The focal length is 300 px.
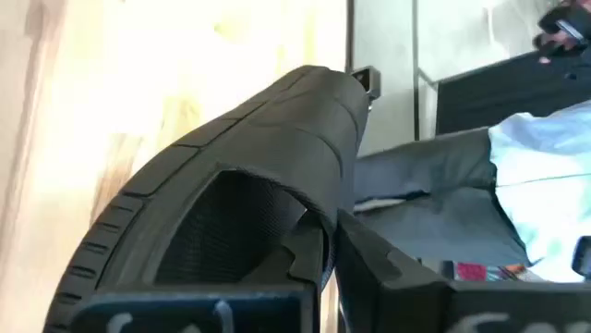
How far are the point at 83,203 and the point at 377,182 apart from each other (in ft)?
2.694

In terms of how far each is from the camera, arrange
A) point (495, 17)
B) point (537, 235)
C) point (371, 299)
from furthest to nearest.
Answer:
1. point (495, 17)
2. point (537, 235)
3. point (371, 299)

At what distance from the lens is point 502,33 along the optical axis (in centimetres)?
321.0

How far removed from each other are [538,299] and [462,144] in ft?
2.835

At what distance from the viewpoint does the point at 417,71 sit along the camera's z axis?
2.094m

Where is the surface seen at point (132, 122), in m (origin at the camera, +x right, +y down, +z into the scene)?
(-0.168, -0.048, 0.301)

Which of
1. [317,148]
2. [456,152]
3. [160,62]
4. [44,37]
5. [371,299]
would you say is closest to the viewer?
[371,299]

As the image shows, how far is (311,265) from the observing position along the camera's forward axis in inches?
2.55

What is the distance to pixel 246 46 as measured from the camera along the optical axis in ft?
1.384

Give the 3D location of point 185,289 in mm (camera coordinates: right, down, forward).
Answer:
(-13, 14, 35)

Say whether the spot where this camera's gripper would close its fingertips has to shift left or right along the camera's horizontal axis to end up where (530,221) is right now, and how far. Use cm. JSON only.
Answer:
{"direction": "right", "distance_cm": 48.2}

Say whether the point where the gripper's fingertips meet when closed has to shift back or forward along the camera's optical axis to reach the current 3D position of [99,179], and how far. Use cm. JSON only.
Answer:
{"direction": "forward", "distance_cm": 16.8}

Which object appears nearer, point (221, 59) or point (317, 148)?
point (317, 148)

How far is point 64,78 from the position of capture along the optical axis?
278 millimetres

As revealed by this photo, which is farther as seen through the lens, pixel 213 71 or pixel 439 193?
pixel 439 193

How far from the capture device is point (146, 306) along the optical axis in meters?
0.035

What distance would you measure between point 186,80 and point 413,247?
0.770 metres

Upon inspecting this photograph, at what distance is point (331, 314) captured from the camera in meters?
0.435

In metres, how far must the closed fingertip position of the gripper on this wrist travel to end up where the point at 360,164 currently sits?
0.923

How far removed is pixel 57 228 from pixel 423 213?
2.625 feet

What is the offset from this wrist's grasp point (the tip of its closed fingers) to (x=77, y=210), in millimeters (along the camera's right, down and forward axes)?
(-207, 17, 154)

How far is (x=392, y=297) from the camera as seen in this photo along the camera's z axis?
0.052 meters

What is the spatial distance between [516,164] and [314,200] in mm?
730

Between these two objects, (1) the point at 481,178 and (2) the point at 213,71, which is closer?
(2) the point at 213,71

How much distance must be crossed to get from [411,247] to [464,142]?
32.8 cm

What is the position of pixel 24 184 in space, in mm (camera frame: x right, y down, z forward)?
(-226, 12, 245)

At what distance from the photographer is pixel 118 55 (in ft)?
1.021
